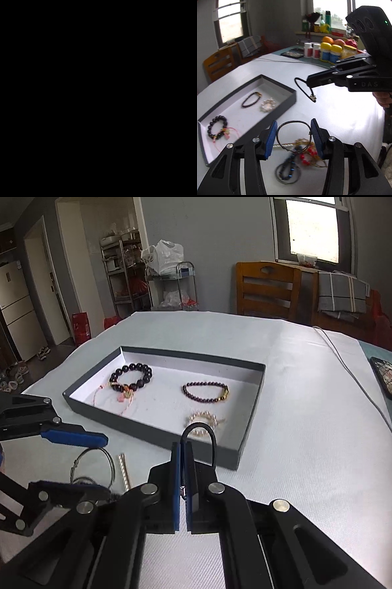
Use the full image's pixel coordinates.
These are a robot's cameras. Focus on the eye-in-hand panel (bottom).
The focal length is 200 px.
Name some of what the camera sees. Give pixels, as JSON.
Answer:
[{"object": "black cord bracelet", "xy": [199, 432]}, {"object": "cable", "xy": [381, 414]}, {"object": "dark purple bead bracelet", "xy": [206, 391]}, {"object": "dark grey tray", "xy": [245, 428]}, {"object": "black bead bracelet", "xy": [131, 378]}]

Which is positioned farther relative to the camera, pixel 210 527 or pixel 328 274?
pixel 328 274

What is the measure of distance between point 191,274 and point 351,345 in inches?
42.77

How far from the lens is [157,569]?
5.34 inches

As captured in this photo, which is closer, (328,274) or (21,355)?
(328,274)

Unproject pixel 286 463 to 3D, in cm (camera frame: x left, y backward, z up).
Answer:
(-11.0, -21.7, -8.3)

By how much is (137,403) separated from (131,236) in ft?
8.74

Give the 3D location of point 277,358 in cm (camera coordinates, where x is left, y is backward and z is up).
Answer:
(-16.9, -39.6, 7.0)

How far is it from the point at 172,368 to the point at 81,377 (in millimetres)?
172

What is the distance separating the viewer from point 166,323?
1.971 feet

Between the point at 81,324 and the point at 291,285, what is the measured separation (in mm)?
2165

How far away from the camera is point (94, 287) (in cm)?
206.9

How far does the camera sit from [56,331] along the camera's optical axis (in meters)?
2.68

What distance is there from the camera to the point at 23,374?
2139 mm

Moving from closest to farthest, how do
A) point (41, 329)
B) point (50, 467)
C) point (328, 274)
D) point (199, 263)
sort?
point (50, 467), point (328, 274), point (199, 263), point (41, 329)

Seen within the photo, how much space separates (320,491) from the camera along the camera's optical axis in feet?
0.59

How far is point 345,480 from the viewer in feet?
0.60

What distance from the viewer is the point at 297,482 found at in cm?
19.5
